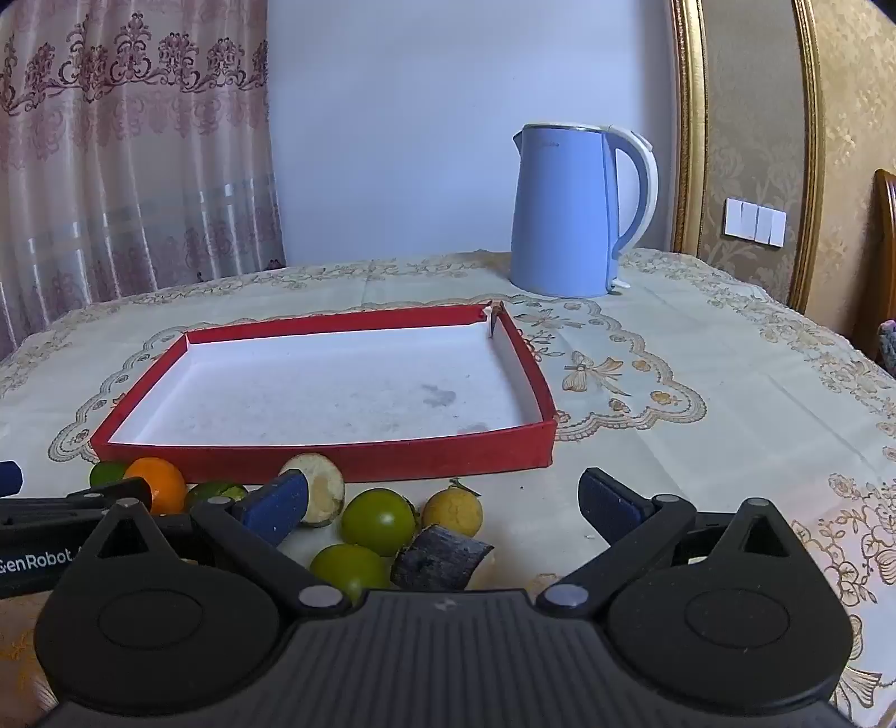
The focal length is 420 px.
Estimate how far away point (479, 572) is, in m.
0.154
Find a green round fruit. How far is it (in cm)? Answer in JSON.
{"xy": [381, 522], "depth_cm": 18.5}
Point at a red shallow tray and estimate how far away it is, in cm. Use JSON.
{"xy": [225, 390], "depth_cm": 33.2}
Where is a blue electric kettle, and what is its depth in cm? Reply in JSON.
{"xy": [567, 243], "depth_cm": 50.3}
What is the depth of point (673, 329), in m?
0.434
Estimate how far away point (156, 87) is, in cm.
71.3
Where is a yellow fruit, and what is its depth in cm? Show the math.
Location: (452, 509)
Edge pixels: (426, 503), (482, 516)
Size in the image = √((482 − 426)² + (516 − 503)²) = 57 px
Actual size ≈ 2.9 cm
Depth = focal length × actual size / size in the image = 420 × 2.9 / 57 = 21.4 cm
